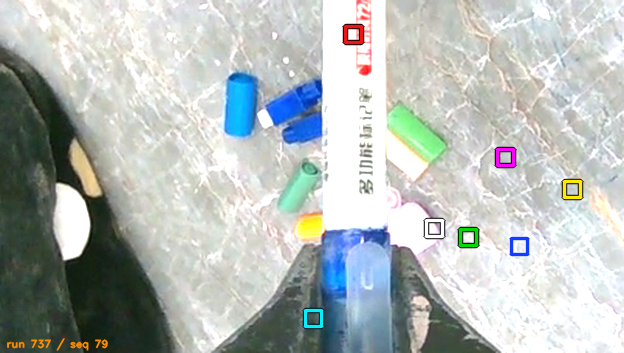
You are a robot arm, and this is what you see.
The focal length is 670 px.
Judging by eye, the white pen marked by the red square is 114 millimetres from the camera.
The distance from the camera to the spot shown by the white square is 320 millimetres.
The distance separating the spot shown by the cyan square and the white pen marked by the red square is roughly 48 millimetres.
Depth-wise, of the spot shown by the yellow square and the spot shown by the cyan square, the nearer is the spot shown by the cyan square.
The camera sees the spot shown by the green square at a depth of 324 millimetres.
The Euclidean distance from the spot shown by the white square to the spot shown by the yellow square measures 68 millimetres.
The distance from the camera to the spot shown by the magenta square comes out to 299 millimetres.
